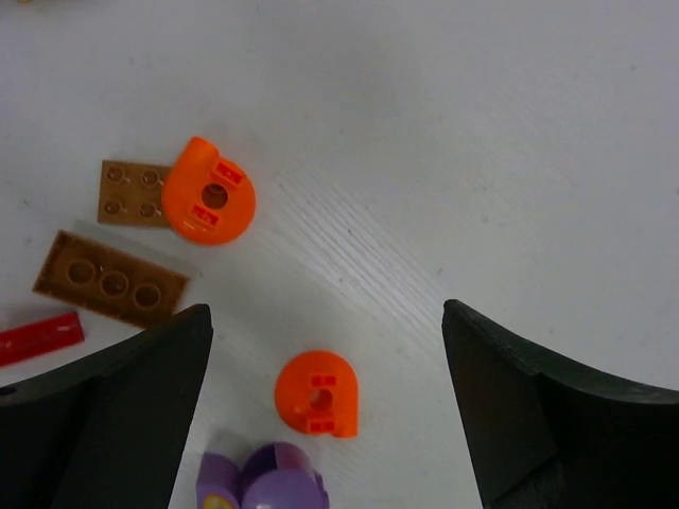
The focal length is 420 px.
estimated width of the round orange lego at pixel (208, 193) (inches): 1.8
